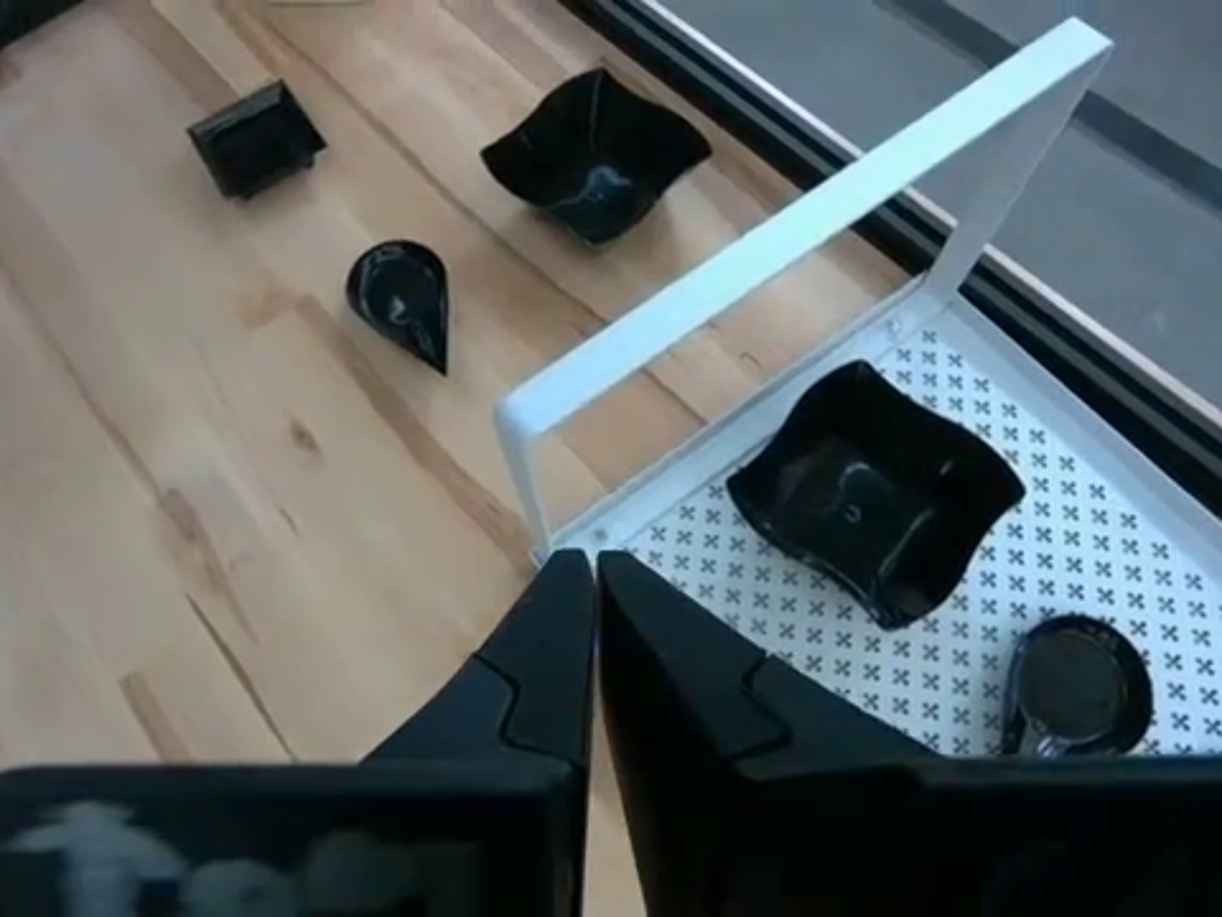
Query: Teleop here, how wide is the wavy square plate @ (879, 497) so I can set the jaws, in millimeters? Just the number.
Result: 87
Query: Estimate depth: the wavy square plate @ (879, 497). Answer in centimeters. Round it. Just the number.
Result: 35
